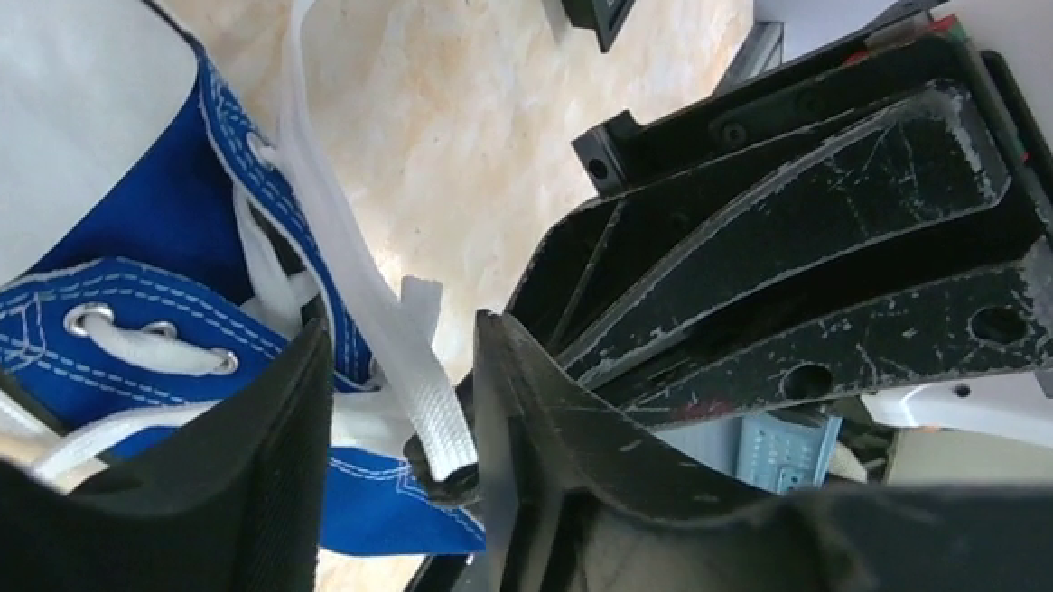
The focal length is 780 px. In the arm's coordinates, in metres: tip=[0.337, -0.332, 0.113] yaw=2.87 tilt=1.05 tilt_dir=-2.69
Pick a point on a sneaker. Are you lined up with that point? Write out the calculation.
Sneaker: at (82, 248)
Where the gripper would land if lowered vertically: (224, 276)
Gap right in the image ≈ -0.033 m
Gap up in the image ≈ 0.015 m
Image right, in the arm's axes = (cos(yaw), sin(yaw)) = (cos(2.87), sin(2.87)) = (-0.963, 0.268)
Image up, in the arm's axes = (-sin(yaw), cos(yaw)) = (-0.268, -0.963)
Move = gap right × image right + gap up × image up = -0.033 × (-0.963, 0.268) + 0.015 × (-0.268, -0.963) = (0.028, -0.023) m
New position = tip + move = (0.337, -0.332) + (0.028, -0.023) = (0.365, -0.355) m
Distance to move = √(0.028² + (-0.023)²) = 0.036 m
Lined up (within 0.02 m)? 0.036 ≥ 0.02, so no
